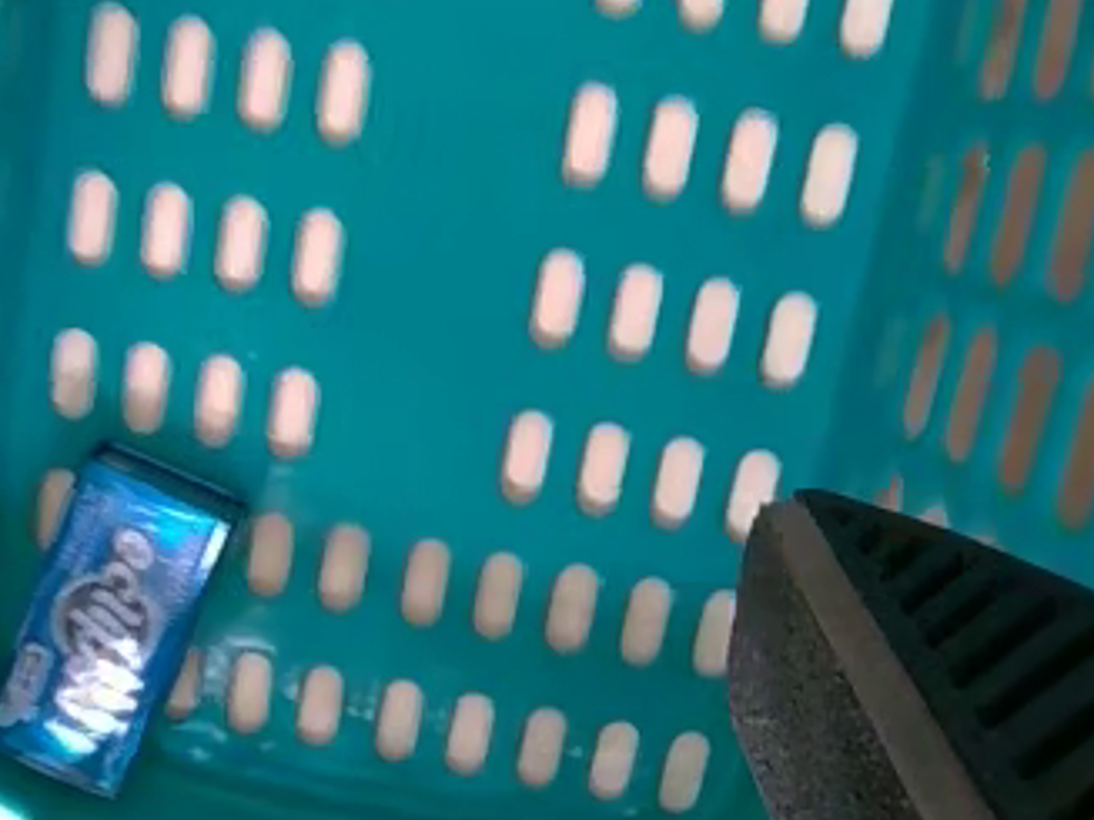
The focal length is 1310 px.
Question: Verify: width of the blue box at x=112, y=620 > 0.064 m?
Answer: No

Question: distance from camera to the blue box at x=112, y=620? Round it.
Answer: Around 0.30 m

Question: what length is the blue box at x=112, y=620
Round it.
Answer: Around 0.08 m

